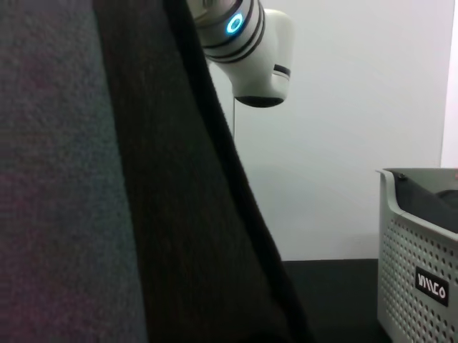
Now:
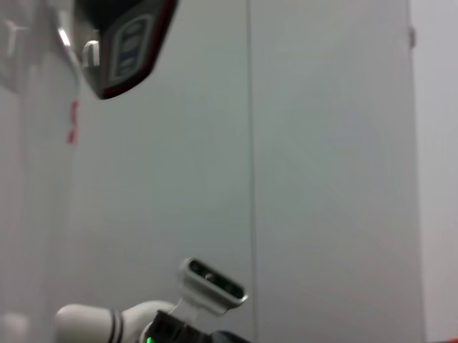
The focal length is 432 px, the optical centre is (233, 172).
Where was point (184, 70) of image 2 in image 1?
out of view
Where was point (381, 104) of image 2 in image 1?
out of view
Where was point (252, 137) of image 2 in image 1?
out of view
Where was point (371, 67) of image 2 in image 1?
out of view
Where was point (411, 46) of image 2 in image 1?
out of view
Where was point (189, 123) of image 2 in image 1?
out of view
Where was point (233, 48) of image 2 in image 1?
out of view
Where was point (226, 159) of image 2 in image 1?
out of view
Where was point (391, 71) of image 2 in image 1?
out of view
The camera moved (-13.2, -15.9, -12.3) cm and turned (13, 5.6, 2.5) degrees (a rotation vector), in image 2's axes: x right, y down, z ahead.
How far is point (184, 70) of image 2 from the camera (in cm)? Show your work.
Match in image 1: out of view, so can't triangulate
Estimated depth ≈ 92.2 cm
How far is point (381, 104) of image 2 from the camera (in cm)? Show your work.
Match in image 1: out of view, so can't triangulate
Estimated depth ≈ 100.0 cm
